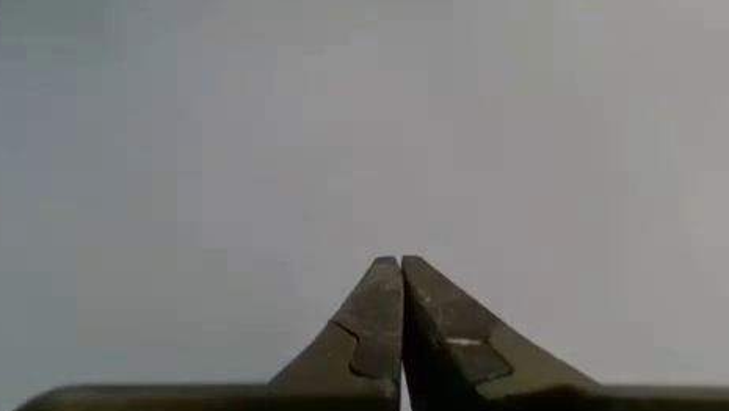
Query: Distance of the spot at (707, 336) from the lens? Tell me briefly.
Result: About 8.8 inches from the camera.
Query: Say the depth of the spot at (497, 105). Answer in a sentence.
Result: The depth is 8.9 inches.
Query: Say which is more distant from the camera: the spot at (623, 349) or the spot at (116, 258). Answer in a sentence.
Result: The spot at (623, 349) lies farther out.
